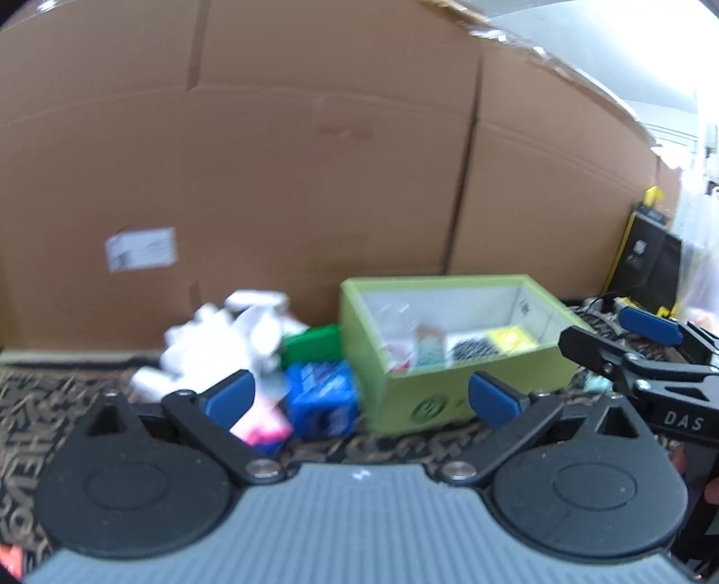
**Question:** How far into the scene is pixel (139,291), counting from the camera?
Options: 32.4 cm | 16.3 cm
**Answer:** 32.4 cm

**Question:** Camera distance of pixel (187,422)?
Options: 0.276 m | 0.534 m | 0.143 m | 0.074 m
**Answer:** 0.074 m

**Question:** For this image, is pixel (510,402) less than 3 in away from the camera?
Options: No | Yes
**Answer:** No

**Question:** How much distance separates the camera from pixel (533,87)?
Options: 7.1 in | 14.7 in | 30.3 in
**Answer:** 14.7 in

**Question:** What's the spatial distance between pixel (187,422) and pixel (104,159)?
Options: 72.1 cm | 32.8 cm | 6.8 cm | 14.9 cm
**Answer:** 32.8 cm

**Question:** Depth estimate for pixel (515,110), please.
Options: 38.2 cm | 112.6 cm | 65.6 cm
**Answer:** 38.2 cm

